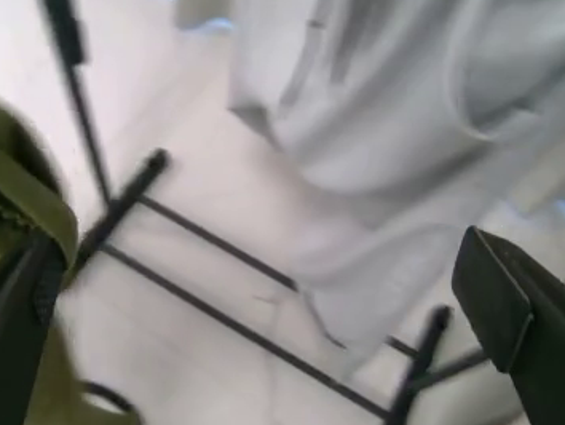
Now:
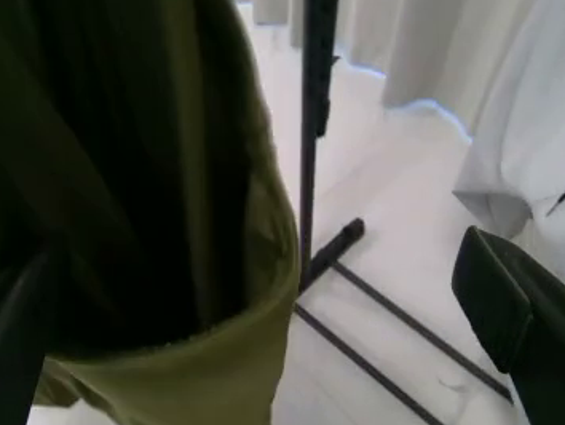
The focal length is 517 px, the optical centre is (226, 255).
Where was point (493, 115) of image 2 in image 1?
[242, 24]
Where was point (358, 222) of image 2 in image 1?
[159, 152]
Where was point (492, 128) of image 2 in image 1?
[242, 38]
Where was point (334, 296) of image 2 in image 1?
[144, 230]
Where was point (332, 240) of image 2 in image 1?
[135, 175]
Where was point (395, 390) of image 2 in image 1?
[212, 312]
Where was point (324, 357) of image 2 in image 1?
[141, 292]
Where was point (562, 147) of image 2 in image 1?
[290, 49]
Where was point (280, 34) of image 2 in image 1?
out of view
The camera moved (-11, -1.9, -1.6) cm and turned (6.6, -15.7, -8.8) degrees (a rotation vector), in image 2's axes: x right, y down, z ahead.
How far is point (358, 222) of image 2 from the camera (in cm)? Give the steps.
Same point in image 1: (159, 152)
Lens distortion: small
Corrected for the turn = (159, 152) rotated by (-6.6, 15.7, 8.8) degrees = (313, 214)
Disparity in x = 313 - 358 = -45 px
Pixels from centre = 313 - 226 = 87 px
Depth = (focal length * move right - pixels from centre * move ahead) / disparity = (517 * (-11) - 87 * (-1.6)) / (-45) = (-5687 - (-139.2)) / (-45) = -5547.8 / (-45) = 123.3 cm
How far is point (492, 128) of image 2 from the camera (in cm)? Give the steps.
Same point in image 1: (242, 38)
Lens distortion: small
Corrected for the turn = (242, 38) rotated by (-6.6, 15.7, 8.8) degrees = (414, 111)
Disparity in x = 414 - 492 = -78 px
Pixels from centre = 414 - 226 = 188 px
Depth = (focal length * move right - pixels from centre * move ahead) / disparity = (517 * (-11) - 188 * (-1.6)) / (-78) = (-5687 - (-300.8)) / (-78) = -5386.2 / (-78) = 69.1 cm
